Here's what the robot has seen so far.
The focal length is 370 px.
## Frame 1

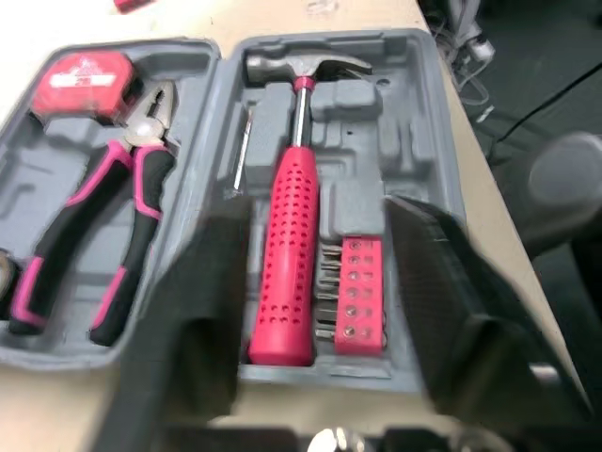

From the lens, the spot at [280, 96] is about 20 centimeters away.
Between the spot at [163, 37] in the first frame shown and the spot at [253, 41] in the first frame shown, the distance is 11 centimeters.
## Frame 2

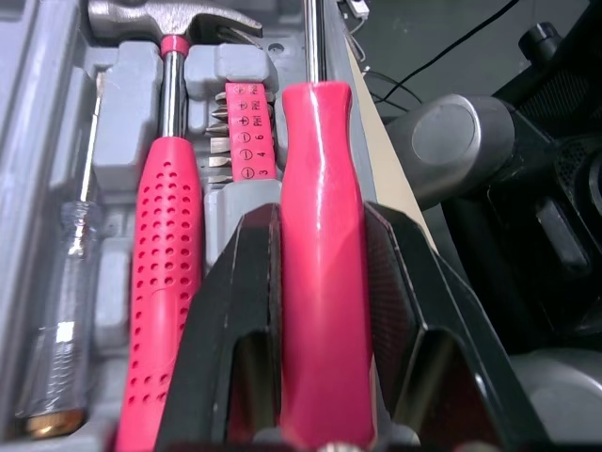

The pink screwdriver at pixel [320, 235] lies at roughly 8 centimeters from the camera.
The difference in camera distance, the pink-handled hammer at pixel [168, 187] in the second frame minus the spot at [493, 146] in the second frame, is -21 centimeters.
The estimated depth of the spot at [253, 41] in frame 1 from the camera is 22 centimeters.
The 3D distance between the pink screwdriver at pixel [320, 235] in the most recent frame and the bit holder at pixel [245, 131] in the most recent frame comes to 6 centimeters.
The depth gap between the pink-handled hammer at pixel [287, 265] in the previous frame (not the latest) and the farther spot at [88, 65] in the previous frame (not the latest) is 8 centimeters.
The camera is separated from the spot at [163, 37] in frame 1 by 28 centimeters.
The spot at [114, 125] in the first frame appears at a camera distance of 21 centimeters.
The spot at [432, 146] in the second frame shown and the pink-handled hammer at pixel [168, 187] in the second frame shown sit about 29 centimeters from each other.
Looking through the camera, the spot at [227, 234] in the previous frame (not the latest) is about 8 centimeters away.
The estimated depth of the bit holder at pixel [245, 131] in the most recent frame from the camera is 12 centimeters.
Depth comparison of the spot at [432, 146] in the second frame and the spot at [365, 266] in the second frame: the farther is the spot at [432, 146] in the second frame.
